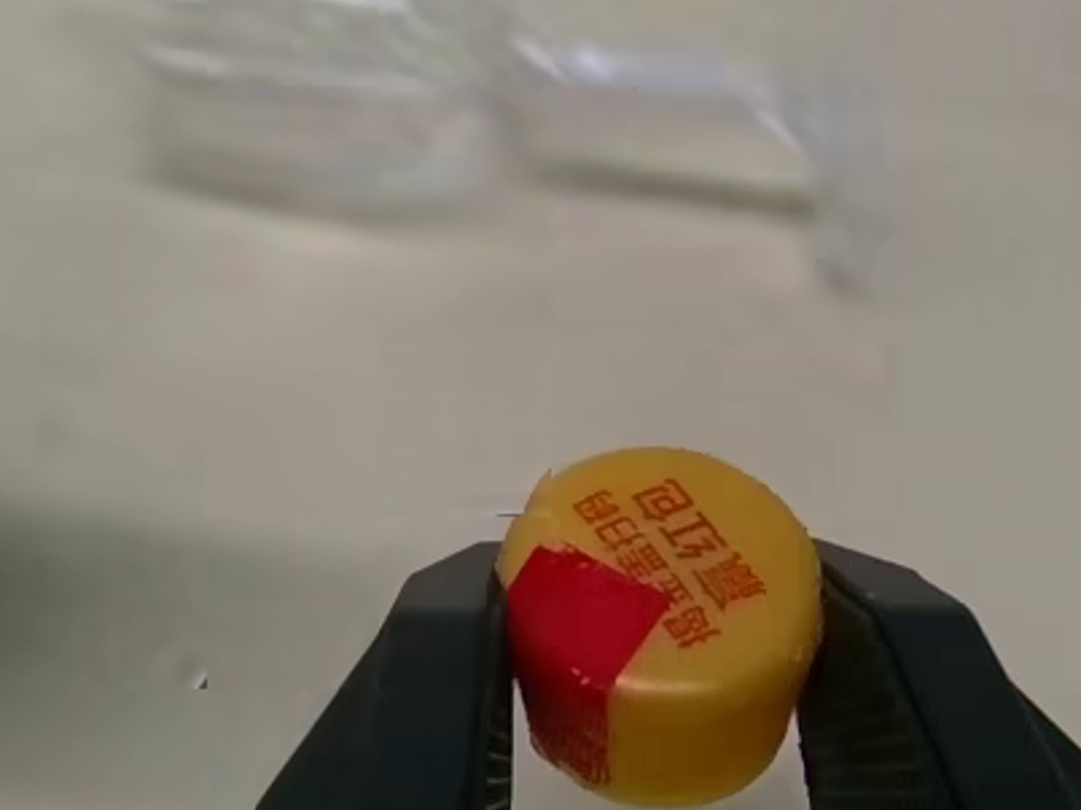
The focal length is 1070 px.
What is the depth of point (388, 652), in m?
0.074
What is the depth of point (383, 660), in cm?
7.3
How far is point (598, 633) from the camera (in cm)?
8.1
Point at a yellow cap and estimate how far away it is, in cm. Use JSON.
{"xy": [652, 625], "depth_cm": 8.1}
